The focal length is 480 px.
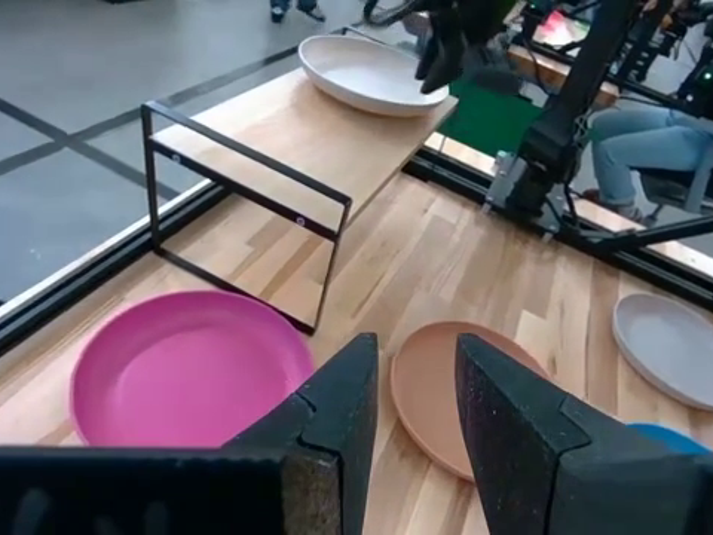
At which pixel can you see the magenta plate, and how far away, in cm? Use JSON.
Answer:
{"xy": [190, 378], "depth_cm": 43.8}

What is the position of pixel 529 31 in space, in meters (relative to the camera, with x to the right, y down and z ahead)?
(0.588, -0.798, 1.601)

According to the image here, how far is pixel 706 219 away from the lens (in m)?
0.673

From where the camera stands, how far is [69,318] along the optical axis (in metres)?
0.453

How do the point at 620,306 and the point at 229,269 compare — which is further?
the point at 620,306

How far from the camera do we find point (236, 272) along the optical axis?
546 millimetres

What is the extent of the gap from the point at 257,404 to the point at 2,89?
241.5cm

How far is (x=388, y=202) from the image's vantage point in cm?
72.1

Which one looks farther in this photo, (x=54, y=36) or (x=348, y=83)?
(x=54, y=36)

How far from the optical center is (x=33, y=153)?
6.213ft

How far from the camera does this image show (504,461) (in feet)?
0.249

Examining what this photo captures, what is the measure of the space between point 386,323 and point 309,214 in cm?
18.6

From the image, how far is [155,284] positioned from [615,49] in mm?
612

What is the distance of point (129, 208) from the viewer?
1.803m

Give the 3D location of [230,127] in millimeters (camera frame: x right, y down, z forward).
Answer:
(-124, -139, 485)

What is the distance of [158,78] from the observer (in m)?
2.547

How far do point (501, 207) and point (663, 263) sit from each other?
0.279m

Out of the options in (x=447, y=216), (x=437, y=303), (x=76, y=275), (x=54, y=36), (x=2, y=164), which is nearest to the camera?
(x=76, y=275)
